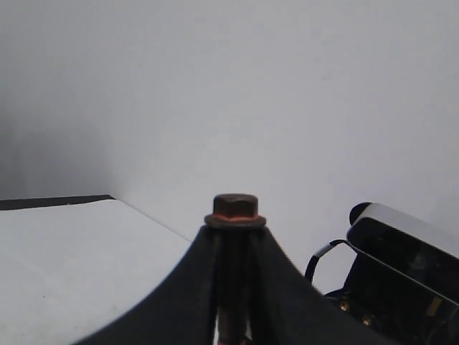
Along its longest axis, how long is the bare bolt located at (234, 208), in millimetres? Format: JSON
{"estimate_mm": 14}
